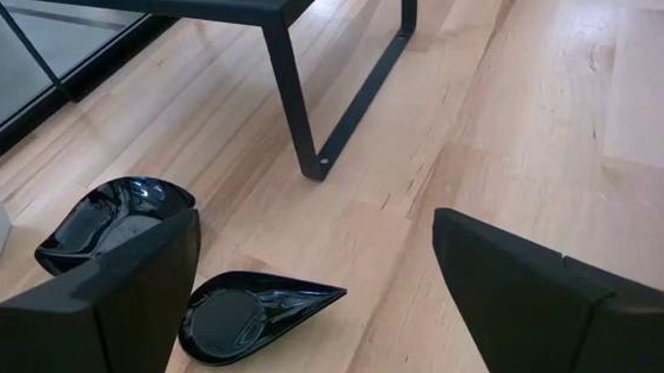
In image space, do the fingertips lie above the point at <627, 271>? Yes.
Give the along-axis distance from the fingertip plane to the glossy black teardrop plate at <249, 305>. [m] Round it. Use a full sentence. The forward offset of the glossy black teardrop plate at <249, 305> from the gripper's fingertips along the tool axis is 0.08 m.
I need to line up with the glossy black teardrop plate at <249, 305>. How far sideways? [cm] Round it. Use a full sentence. Compared with the fingertips, the glossy black teardrop plate at <249, 305> sits off to the side by 3 cm left.
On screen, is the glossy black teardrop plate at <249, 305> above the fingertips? No.
